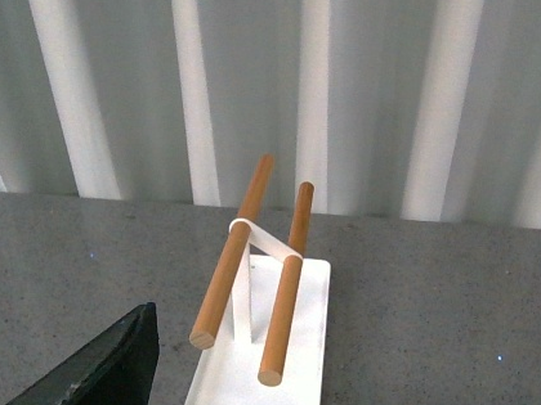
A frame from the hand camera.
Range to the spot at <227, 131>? I'd say 64.6 centimeters.
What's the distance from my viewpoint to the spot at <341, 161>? I'd say 64.6 centimeters.
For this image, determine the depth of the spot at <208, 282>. Around 56.1 centimeters.
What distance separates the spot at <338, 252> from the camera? Depth: 61.0 centimeters.
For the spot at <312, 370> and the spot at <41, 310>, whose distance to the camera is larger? The spot at <41, 310> lies farther out.
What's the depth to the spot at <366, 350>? Looks like 47.0 centimeters.
